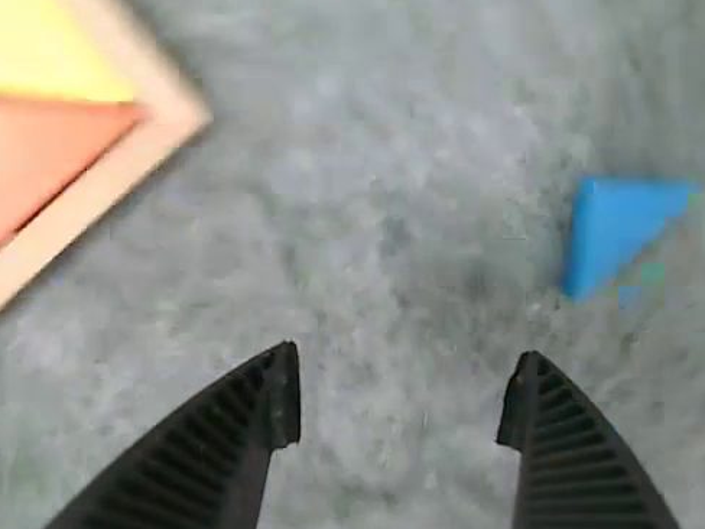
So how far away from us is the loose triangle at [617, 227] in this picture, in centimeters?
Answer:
Around 18.5 centimeters.
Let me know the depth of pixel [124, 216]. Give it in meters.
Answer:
0.172 meters.
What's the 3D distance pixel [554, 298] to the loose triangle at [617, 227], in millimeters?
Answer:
Around 28 millimeters.
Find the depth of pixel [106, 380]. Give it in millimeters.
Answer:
The camera is 182 millimeters from pixel [106, 380].
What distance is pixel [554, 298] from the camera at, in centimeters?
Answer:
Roughly 19.7 centimeters from the viewpoint.
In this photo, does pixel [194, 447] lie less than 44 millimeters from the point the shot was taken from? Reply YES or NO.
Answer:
NO
